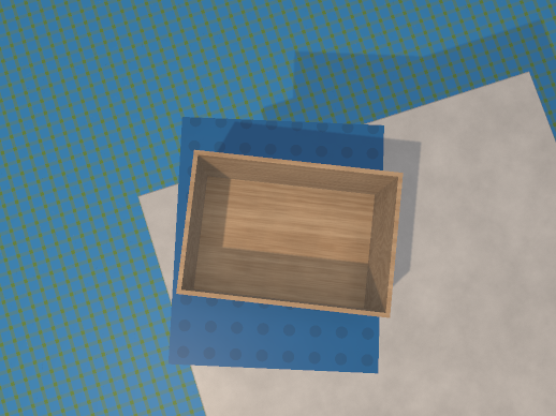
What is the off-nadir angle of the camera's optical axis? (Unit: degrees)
9
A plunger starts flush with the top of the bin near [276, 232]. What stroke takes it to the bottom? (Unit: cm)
15.1
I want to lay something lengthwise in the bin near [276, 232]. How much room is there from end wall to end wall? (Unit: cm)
28.1
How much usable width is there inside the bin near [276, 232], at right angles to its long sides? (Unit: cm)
19.0
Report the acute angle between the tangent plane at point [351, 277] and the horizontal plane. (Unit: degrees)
0
